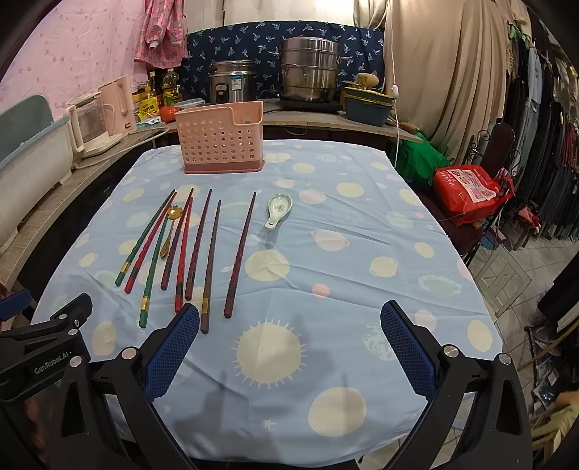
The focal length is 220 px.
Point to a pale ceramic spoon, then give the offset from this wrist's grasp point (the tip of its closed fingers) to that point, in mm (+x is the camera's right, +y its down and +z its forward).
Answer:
(276, 209), offset (-24, -89, 225)

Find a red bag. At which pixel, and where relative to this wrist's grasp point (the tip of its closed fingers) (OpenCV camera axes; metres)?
(466, 191), offset (0.801, -0.273, 0.643)

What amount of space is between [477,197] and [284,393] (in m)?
1.108

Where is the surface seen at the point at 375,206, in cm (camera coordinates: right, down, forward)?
(14.9, -6.5, 37.5)

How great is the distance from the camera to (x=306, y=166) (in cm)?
48.4

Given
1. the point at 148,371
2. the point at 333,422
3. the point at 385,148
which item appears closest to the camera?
the point at 148,371

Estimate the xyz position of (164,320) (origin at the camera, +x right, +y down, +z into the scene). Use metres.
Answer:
(-0.139, 0.085, 0.208)

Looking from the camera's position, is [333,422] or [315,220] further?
[315,220]

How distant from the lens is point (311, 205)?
368 mm

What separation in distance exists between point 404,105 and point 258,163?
1.101 m

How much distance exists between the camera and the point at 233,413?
5.78 inches

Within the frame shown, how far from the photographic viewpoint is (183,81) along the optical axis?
3.400 ft

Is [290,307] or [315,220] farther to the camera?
[315,220]

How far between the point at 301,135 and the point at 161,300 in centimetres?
83.3

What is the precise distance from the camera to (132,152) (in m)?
0.625

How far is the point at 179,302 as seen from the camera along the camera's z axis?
0.728 ft

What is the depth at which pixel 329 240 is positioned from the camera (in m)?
0.308

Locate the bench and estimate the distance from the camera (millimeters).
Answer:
(325, 253), 289 millimeters

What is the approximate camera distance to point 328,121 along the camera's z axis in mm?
770

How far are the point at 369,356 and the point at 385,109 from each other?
912 millimetres
